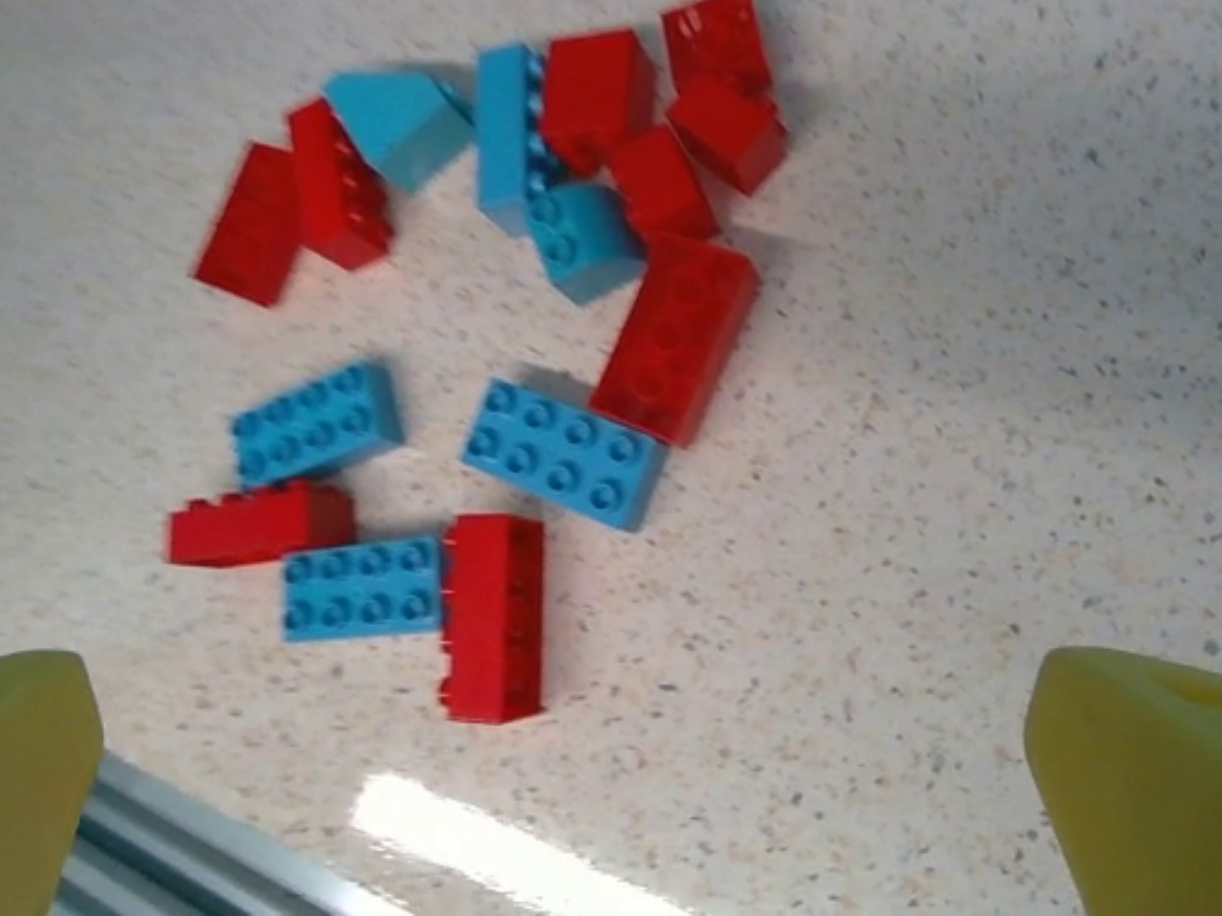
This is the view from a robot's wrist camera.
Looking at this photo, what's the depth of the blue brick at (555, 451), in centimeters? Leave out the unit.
31.1
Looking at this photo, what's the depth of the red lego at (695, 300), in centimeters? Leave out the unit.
30.3
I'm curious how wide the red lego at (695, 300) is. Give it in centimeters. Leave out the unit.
3.4
